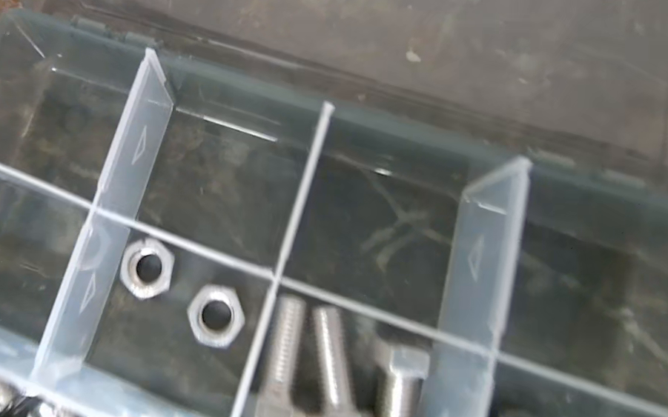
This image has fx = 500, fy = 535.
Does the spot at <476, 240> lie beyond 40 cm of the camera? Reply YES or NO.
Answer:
NO
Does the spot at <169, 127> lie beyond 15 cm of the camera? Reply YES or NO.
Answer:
YES
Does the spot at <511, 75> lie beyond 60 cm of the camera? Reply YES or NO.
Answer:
NO
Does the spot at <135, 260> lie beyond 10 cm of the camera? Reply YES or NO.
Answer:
YES
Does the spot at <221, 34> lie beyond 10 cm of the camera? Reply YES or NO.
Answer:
YES
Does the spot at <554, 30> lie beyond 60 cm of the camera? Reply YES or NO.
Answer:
NO
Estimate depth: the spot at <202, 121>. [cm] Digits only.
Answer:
23.8
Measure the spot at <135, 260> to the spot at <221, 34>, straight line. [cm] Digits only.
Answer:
11.6
